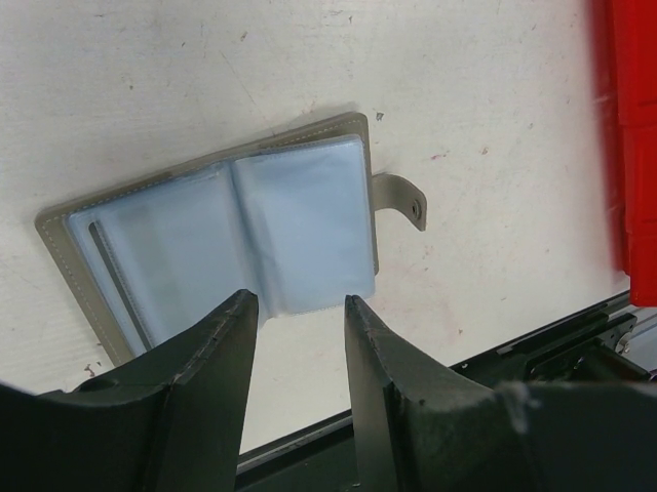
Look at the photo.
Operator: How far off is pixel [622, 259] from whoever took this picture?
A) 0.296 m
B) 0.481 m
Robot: B)
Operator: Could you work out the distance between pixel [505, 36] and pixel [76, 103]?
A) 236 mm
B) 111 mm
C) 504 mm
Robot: A)
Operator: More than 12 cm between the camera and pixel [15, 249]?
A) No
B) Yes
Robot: B)
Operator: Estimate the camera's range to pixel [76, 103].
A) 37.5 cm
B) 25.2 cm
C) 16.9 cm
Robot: C)
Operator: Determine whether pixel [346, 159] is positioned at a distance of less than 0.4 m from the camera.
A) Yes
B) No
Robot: A)
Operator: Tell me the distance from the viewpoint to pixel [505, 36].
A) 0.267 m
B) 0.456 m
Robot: A)
